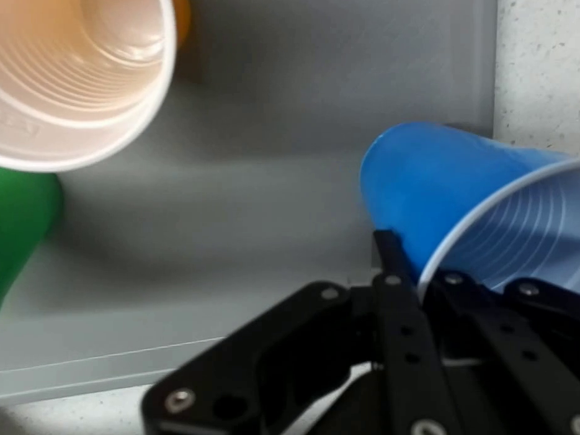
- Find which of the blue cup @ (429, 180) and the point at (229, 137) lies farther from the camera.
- the point at (229, 137)
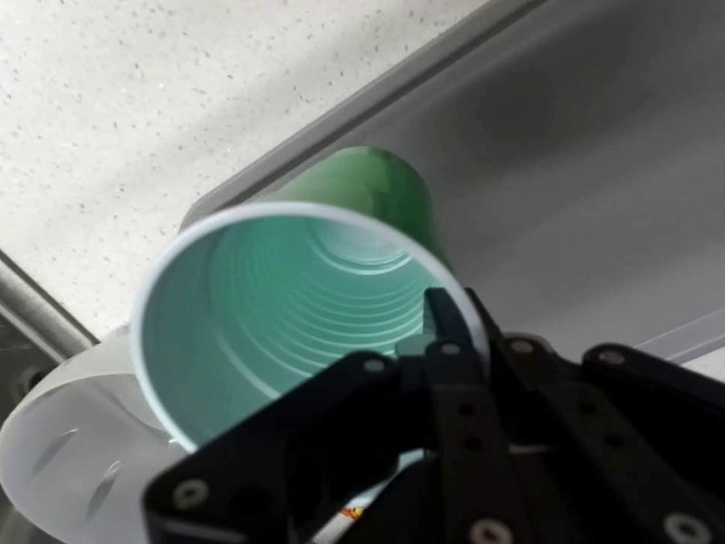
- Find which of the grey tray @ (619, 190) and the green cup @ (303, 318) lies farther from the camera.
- the grey tray
